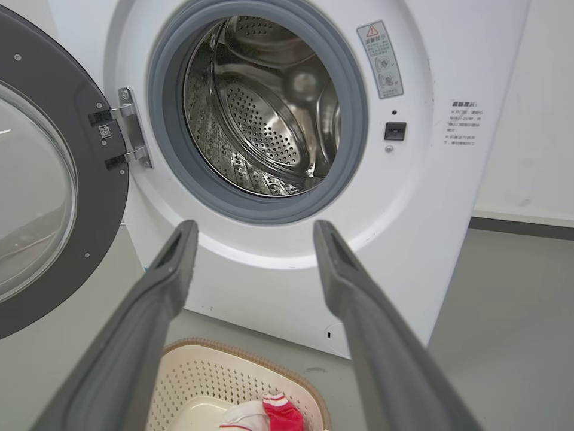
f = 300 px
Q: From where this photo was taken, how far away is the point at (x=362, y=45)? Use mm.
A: 335 mm.
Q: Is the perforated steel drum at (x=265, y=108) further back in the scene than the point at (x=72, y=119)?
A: Yes.
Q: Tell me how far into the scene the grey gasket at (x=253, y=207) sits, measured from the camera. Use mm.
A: 516 mm.
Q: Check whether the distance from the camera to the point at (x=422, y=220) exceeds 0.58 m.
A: No.
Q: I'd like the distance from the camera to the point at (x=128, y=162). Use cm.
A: 48.1 cm.
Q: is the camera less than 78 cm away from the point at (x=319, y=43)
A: Yes.
